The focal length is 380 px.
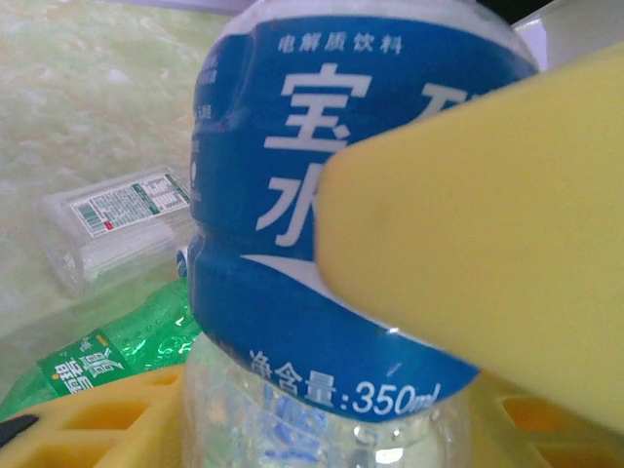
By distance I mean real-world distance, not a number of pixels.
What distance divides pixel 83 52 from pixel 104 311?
0.267m

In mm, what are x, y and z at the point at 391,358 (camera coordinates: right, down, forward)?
(13, 20, 60)

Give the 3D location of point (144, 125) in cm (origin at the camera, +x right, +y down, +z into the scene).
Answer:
(-15.8, -10.2, 35.9)

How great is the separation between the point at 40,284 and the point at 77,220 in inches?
2.52

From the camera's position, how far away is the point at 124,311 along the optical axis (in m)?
0.265

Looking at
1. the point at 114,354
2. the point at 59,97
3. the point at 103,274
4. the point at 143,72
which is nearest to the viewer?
the point at 114,354

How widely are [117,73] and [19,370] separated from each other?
285 millimetres

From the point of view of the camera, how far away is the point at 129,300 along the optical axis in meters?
0.270

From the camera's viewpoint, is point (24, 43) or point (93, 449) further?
point (24, 43)

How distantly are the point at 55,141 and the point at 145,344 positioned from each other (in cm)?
20.5

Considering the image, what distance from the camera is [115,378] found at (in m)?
0.189

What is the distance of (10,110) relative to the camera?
300 millimetres

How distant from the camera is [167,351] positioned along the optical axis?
20.8 cm

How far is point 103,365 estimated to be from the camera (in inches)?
7.53

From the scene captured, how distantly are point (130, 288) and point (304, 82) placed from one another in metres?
0.262

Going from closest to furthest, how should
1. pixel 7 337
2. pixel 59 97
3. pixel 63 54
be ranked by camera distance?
pixel 7 337
pixel 59 97
pixel 63 54

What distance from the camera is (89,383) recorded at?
0.184m

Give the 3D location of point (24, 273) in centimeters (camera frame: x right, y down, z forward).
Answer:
(-18.7, 2.6, 24.7)

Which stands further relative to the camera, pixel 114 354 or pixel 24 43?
pixel 24 43

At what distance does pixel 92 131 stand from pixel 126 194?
12.6cm

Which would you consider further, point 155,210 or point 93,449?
point 155,210

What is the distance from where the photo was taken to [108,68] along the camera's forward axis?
14.73 inches

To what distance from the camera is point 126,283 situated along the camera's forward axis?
10.85 inches
